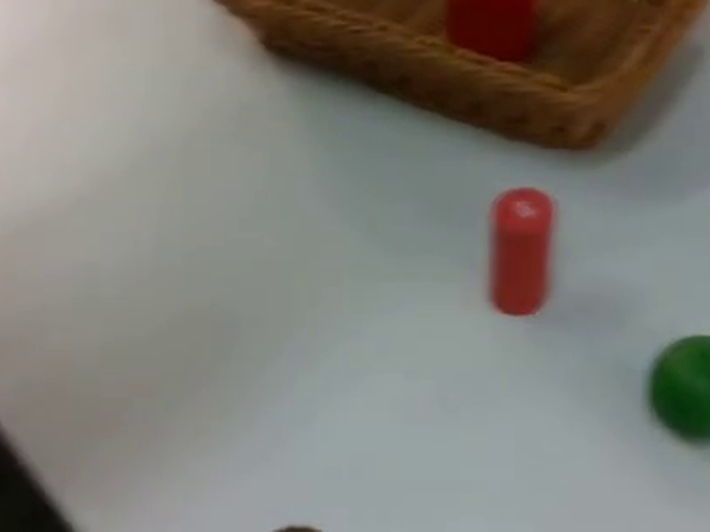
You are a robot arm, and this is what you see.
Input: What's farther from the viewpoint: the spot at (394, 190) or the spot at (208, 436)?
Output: the spot at (394, 190)
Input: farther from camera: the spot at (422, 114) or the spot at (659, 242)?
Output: the spot at (422, 114)
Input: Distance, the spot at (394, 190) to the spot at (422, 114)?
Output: 6.7 centimeters
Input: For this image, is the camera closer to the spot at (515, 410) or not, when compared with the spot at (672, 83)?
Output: yes
